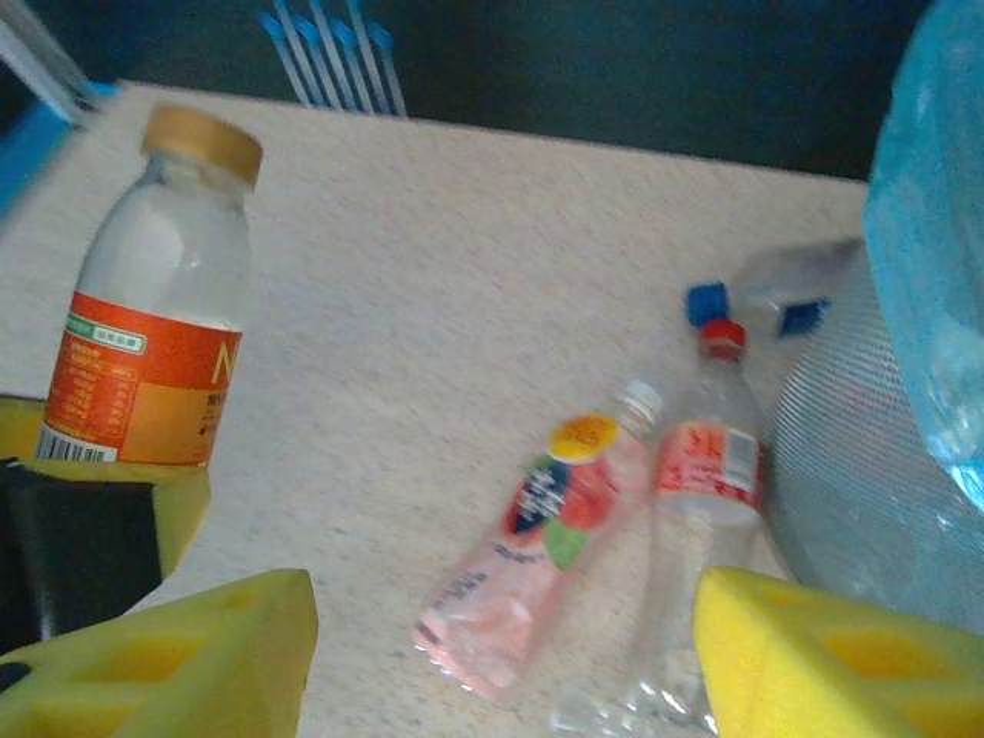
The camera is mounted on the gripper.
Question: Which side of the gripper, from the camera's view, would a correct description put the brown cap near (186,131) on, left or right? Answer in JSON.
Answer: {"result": "left"}

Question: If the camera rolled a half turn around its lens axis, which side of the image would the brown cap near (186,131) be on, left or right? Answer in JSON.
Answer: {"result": "right"}

